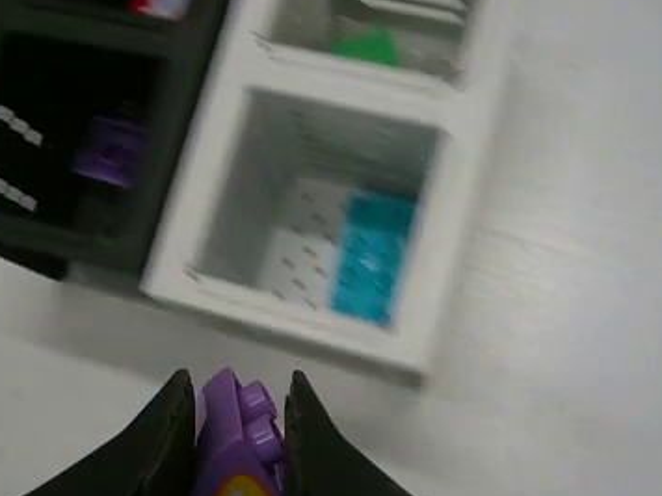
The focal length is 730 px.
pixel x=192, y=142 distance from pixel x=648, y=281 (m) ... 0.24
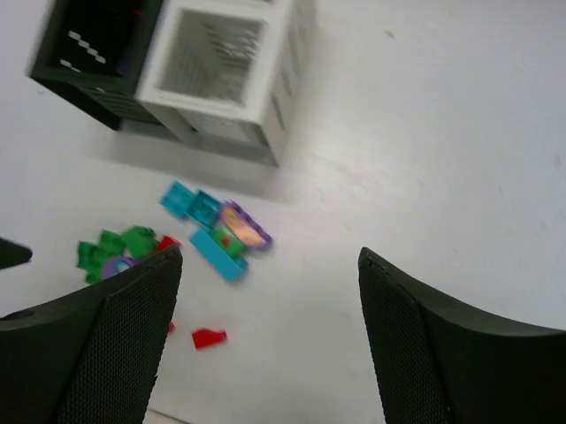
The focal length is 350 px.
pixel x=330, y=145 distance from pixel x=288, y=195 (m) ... 0.07
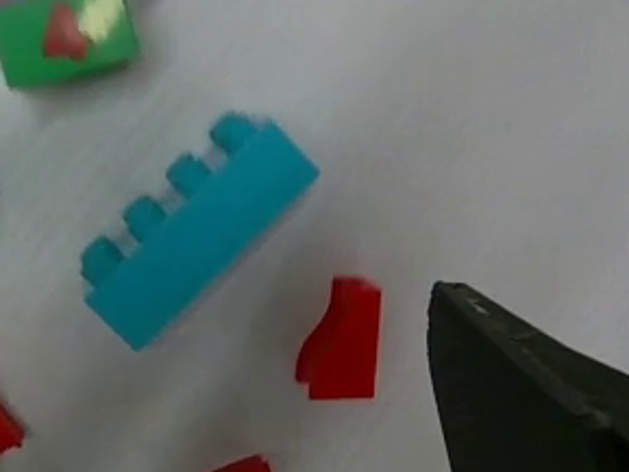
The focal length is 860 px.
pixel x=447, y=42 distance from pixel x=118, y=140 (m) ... 0.10
